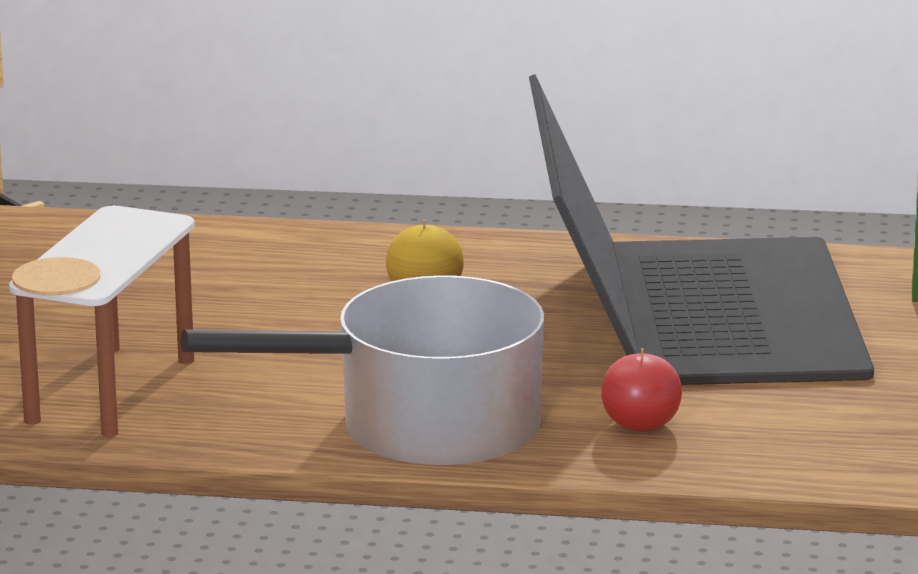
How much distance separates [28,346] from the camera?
3260mm

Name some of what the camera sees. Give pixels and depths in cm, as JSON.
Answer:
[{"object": "pot", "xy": [420, 389], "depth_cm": 317.4}]

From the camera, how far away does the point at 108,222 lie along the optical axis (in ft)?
11.07

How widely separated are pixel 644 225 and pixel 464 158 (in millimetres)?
367

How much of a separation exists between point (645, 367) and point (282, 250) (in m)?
0.61

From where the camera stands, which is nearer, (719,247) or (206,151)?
(719,247)

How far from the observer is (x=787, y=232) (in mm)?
6007

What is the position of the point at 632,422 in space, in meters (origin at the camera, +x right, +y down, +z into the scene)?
(0.170, 0.133, 3.244)

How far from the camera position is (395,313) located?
131.46 inches

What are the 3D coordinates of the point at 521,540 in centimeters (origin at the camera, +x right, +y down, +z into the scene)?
(9.2, 37.7, 491.6)

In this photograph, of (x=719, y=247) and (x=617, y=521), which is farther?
(x=617, y=521)

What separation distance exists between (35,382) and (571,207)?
56.6 centimetres

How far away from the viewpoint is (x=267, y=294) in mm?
3588

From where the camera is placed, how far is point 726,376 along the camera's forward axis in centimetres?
336.6

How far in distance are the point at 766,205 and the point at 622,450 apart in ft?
9.58

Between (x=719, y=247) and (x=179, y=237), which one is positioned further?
(x=719, y=247)

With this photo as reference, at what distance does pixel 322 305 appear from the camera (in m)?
3.56

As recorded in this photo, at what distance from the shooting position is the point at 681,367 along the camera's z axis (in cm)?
338.1
